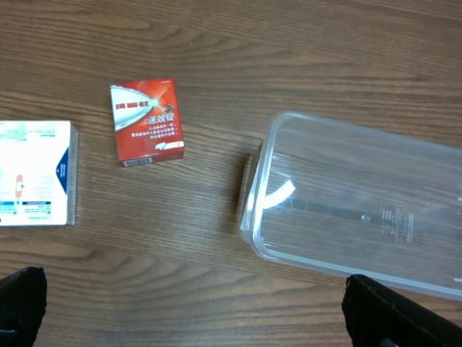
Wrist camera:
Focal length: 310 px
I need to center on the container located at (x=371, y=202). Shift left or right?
right

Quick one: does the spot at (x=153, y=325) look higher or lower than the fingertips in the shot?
lower

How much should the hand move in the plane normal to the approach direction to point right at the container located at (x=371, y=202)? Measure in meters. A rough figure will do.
right: 0.21; down: 0.12

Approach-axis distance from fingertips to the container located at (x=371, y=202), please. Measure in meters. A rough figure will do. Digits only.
0.25

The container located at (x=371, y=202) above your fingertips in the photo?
yes

